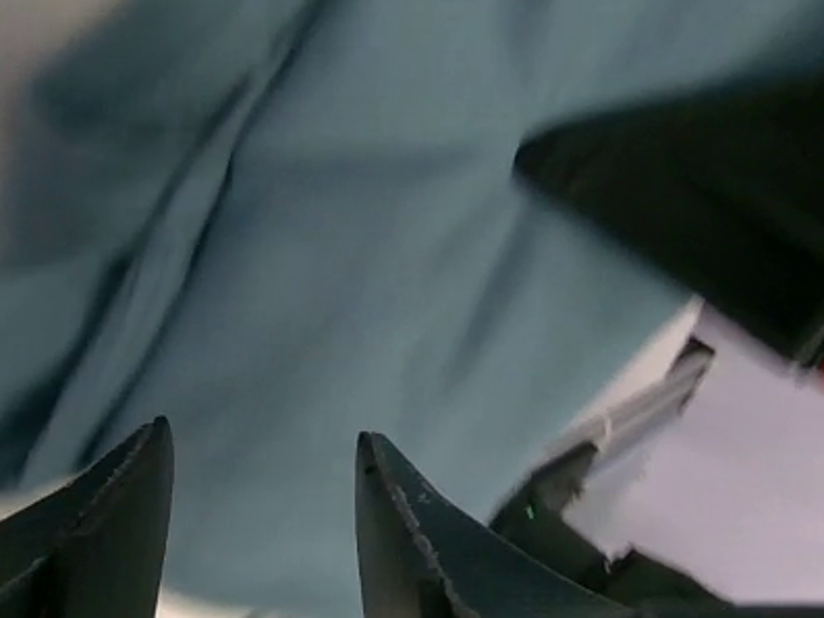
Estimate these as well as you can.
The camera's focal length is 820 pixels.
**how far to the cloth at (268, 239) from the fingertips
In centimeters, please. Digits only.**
6.4

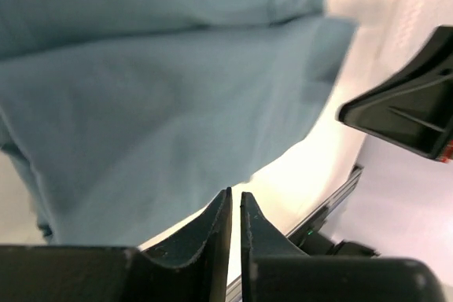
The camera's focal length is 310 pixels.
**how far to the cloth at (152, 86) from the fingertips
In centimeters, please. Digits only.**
8.0

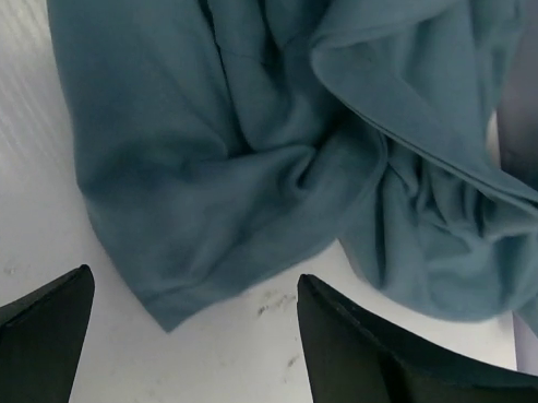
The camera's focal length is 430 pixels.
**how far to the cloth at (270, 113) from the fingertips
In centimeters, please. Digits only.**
8.7

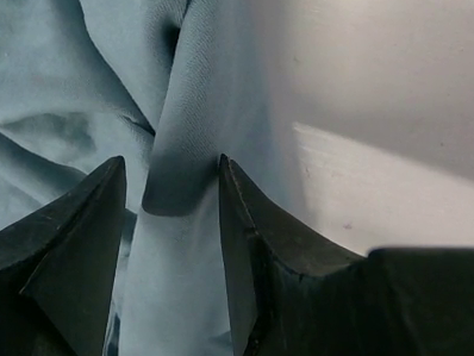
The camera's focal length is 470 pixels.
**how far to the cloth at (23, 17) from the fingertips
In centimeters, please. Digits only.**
8.9

